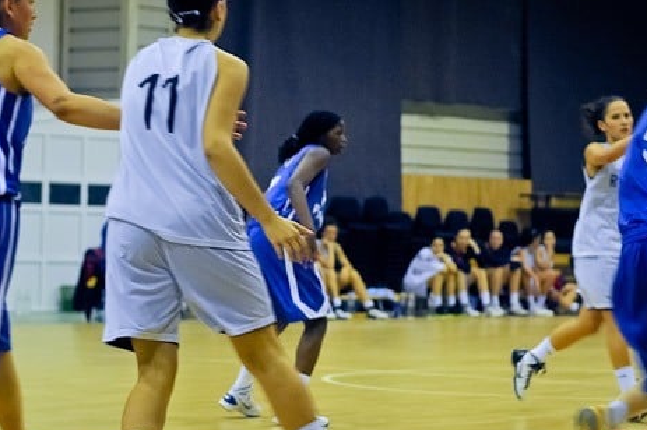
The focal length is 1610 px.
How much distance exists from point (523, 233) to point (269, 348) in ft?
57.8

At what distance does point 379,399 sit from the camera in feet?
30.8

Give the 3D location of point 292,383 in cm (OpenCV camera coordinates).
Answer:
(-9, 51, 491)

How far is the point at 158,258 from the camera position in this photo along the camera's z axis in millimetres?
4772

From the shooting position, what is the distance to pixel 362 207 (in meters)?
21.6

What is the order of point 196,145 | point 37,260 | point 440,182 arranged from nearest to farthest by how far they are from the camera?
point 196,145 < point 37,260 < point 440,182

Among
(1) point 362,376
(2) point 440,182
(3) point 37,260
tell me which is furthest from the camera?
(2) point 440,182

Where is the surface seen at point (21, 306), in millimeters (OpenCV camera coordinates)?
(-3642, 1105, 19481)

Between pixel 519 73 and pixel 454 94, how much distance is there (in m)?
1.49

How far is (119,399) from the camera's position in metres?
9.33

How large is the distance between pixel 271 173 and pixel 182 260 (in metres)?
16.1

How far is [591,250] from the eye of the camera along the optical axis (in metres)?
8.87

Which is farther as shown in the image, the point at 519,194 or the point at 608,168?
the point at 519,194

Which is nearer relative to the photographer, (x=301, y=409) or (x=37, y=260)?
(x=301, y=409)

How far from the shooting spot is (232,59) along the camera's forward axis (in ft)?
15.7

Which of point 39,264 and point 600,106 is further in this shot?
point 39,264

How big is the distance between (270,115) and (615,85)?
7.30 meters

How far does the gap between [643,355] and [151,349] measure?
1694 millimetres

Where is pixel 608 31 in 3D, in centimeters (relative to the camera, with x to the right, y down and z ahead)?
(459, -296, 2588)

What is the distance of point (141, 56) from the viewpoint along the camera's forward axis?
16.0 feet

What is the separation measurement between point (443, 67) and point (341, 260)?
4897 mm

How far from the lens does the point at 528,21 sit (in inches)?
976

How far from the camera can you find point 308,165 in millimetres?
8206
